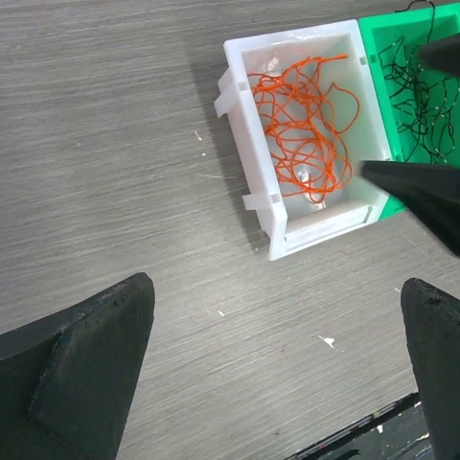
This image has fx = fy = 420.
Quick one: is the white plastic bin at 301,222 under 60 mm wide?
No
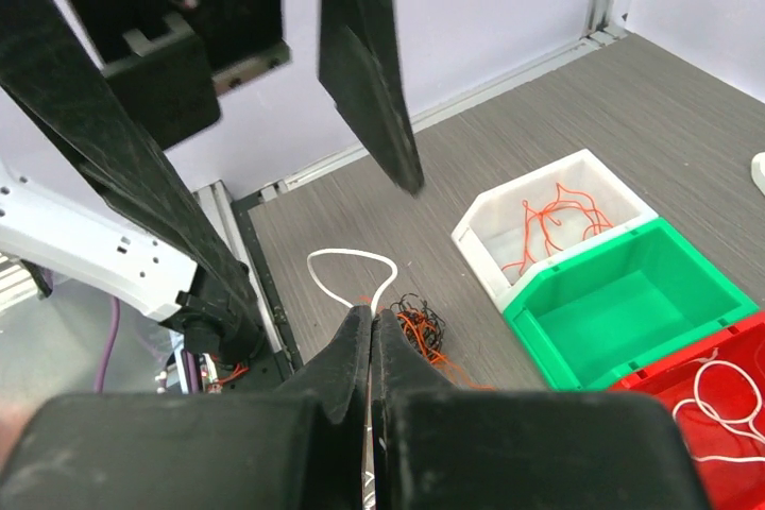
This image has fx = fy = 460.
Quick one: is the green plastic bin at 636,298 under 60 mm wide?
No
